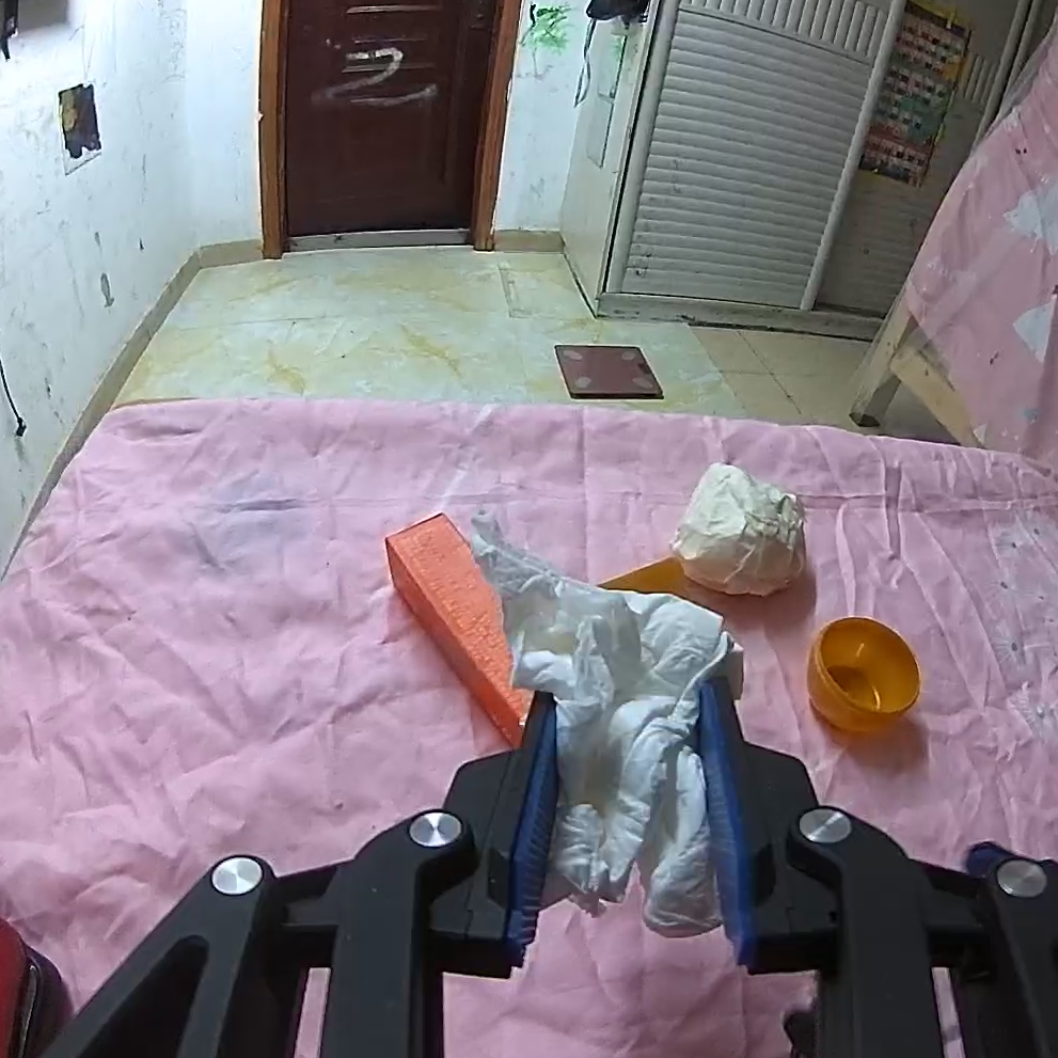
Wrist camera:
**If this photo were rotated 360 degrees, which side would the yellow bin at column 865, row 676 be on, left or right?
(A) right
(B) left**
A

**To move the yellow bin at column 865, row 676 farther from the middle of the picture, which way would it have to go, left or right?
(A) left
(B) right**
B

